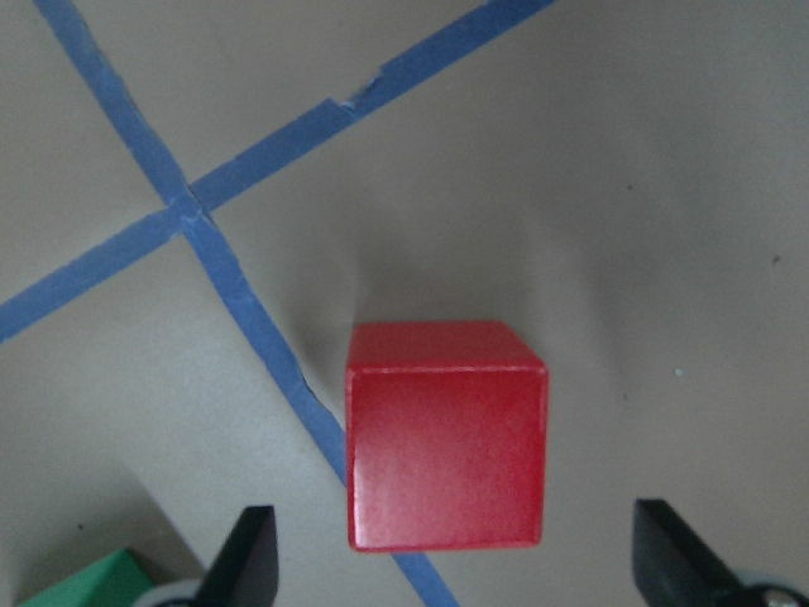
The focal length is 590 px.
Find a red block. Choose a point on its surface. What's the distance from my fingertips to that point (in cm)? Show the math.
Where the fingertips would meet: at (450, 515), depth ~ 16.0 cm
Red block: at (448, 397), depth ~ 14.2 cm
Forward = object depth - fingertip depth = 14.2 - 16.0 = -1.8 cm
Right of the fingertips ~ -0.2 cm
Down from the fingertips ~ -3.5 cm
Distance = sqrt(forward**2 + right**2 + down**2) = sqrt((-1.8)**2 + (-0.2)**2 + (-3.5)**2) = 3.9 cm
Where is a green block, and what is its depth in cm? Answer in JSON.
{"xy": [114, 581], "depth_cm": 18.3}
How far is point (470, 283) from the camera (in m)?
0.18
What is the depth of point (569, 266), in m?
0.19
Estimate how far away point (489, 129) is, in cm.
17.7
